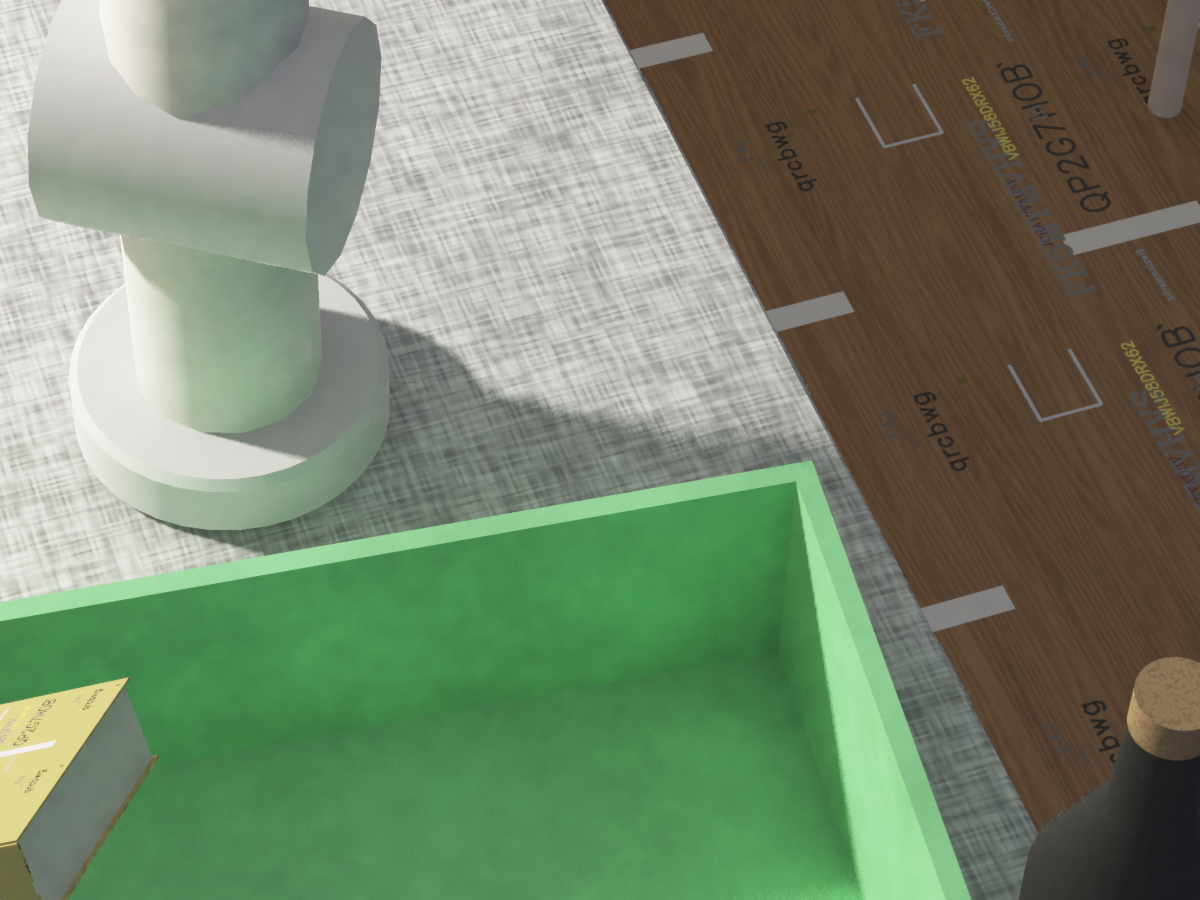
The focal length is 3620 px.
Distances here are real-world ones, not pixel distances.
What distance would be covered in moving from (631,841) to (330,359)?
0.899 ft

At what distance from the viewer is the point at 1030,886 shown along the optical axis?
1.28m

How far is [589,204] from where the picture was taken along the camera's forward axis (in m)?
1.75

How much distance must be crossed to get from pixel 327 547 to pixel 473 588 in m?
0.07

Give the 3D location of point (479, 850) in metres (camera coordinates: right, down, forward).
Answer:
(-0.050, 0.166, 1.503)

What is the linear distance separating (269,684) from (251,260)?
177 millimetres

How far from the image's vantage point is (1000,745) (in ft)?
8.57

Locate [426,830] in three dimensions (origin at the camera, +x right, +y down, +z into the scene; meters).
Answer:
(-0.072, 0.159, 1.509)

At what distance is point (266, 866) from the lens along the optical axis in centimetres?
149.5

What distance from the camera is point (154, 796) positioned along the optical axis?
1516 millimetres

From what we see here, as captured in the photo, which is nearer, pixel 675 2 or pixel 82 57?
pixel 82 57

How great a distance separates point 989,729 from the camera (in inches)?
103.21

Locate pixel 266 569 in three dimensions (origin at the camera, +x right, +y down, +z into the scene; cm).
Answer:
(-13.3, 4.8, 144.7)

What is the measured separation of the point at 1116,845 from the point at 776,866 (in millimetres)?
284

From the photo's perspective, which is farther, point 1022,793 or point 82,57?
point 1022,793

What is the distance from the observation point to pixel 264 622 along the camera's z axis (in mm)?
1469

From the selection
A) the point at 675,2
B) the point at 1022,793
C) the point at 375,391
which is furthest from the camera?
the point at 675,2

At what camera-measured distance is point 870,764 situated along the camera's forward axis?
1438 millimetres

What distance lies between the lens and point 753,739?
1.54 meters

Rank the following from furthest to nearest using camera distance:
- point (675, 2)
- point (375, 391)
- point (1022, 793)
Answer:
point (675, 2)
point (1022, 793)
point (375, 391)

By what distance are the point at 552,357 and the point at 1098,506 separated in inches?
45.33

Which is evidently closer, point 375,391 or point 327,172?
point 327,172

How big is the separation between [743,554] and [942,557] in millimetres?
1227
